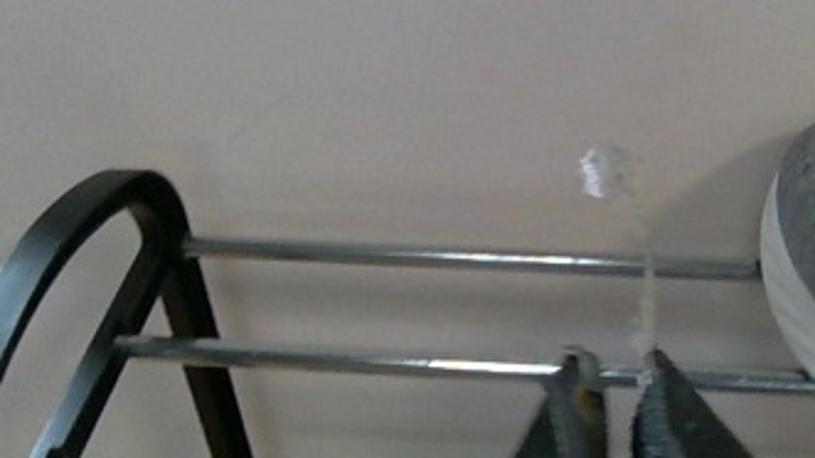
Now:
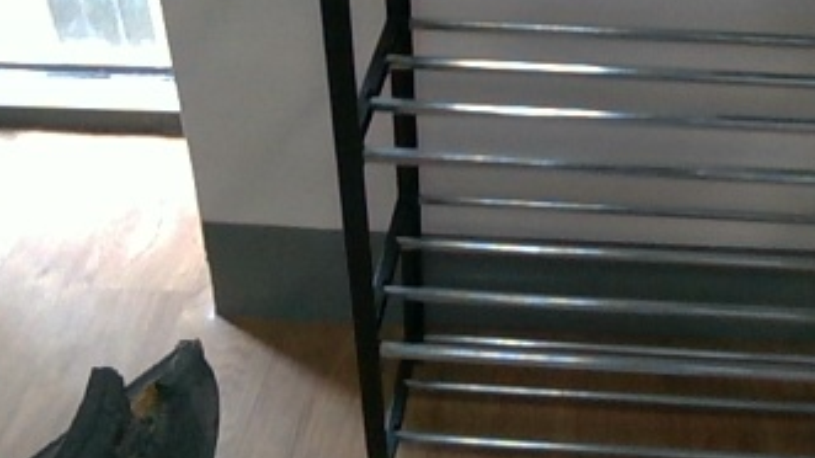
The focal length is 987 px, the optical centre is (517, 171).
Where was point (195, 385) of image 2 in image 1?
on the gripper
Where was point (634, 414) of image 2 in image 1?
out of view
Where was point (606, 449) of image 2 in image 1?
out of view
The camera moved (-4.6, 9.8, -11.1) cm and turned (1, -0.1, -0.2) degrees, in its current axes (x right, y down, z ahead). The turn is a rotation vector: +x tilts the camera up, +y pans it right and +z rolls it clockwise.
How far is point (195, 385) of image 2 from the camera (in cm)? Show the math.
Match in image 1: it moves with the camera, so can't triangulate
Estimated depth ≈ 9.4 cm
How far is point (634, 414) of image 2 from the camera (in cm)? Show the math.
Match in image 1: out of view, so can't triangulate
Estimated depth ≈ 78.2 cm
